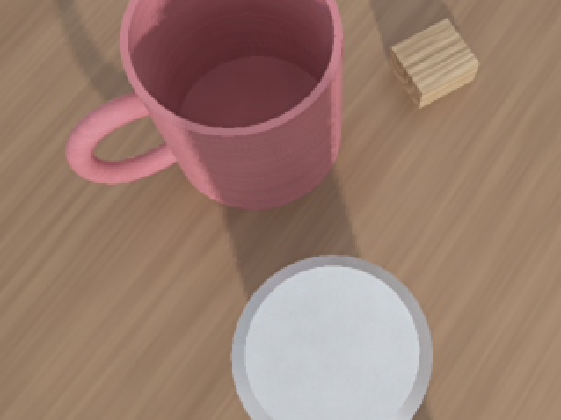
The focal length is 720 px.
pixel x=23, y=218 depth from viewpoint: 34.7 centimetres
the block at x=433, y=62 depth from viewpoint: 33.7 centimetres
the mug at x=227, y=71 depth from viewpoint: 35.8 centimetres
the can at x=331, y=357 depth from viewpoint: 18.5 centimetres
pixel x=502, y=311 depth from viewpoint: 31.6 centimetres
pixel x=194, y=392 depth from viewpoint: 31.7 centimetres
pixel x=292, y=255 depth from viewpoint: 33.2 centimetres
pixel x=514, y=11 depth estimate: 36.1 centimetres
